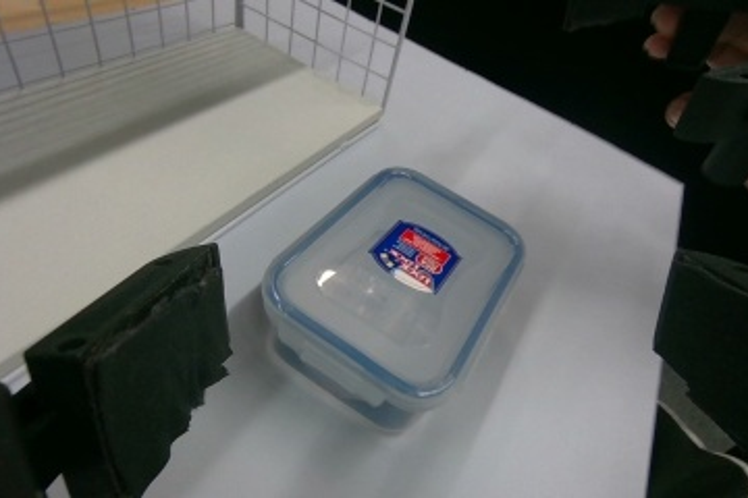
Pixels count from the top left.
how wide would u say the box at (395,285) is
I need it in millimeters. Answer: Approximately 94 millimeters
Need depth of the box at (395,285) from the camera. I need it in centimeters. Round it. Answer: Approximately 20 centimeters
